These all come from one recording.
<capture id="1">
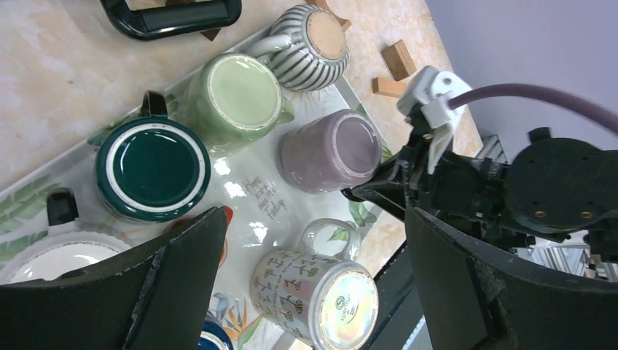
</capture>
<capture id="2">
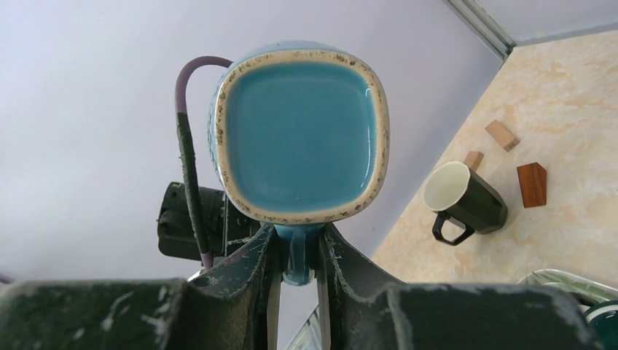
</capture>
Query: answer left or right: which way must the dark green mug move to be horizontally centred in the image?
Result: left
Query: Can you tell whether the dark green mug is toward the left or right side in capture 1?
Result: left
